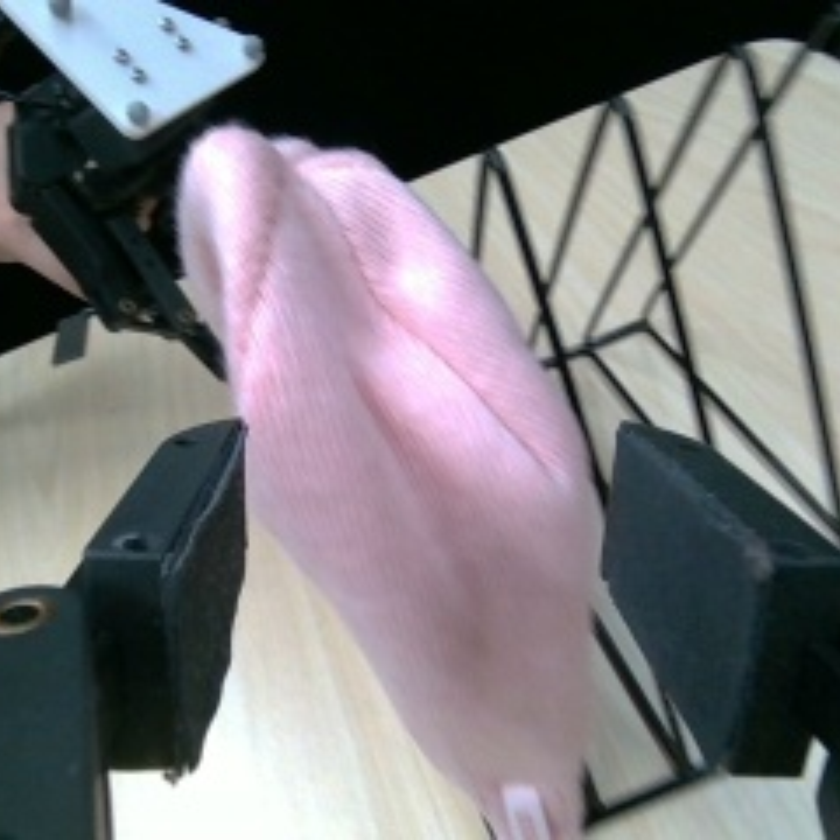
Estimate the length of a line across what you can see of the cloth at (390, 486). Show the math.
Real span ≈ 6.4 cm
Edges: (288, 549), (550, 388)
Apparent span = √((550 - 288)² + (549 - 388)²) = 308 px
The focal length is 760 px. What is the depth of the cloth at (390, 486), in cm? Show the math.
Depth = focal length × real span / apparent span = 760 × 6.4 / 308 = 15.8 cm
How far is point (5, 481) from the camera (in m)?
0.419
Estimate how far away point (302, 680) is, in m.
0.297
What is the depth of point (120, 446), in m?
0.413
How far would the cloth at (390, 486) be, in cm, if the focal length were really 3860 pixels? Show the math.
Depth = focal length × real span / apparent span = 3860 × 6.4 / 308 = 80.2 cm
